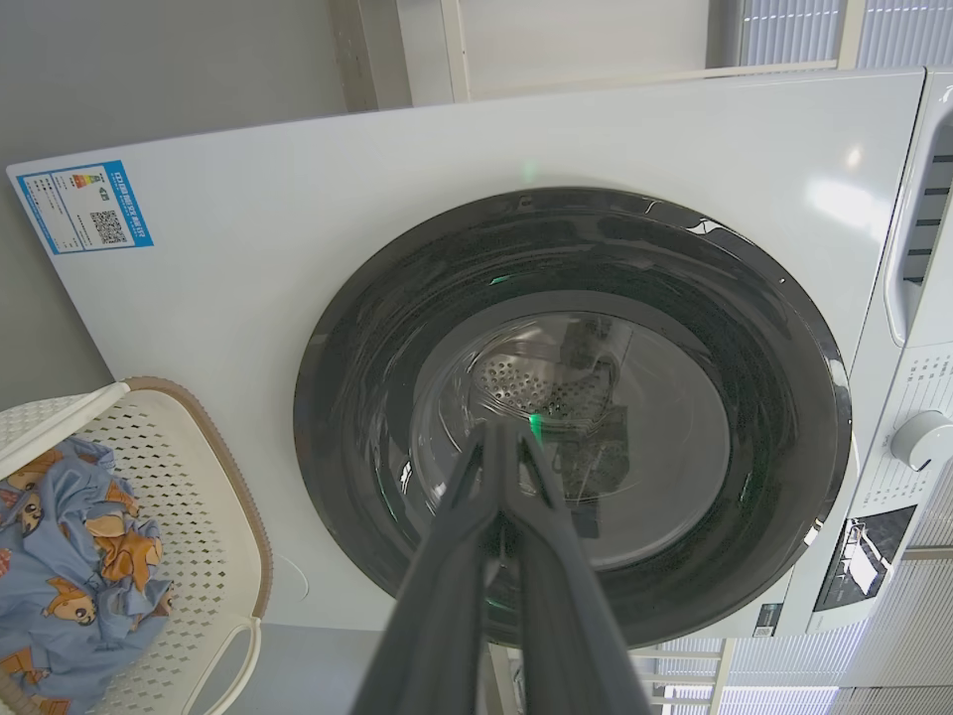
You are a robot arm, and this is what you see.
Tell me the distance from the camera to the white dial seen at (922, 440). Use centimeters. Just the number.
39.1
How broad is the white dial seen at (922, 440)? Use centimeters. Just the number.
5.0
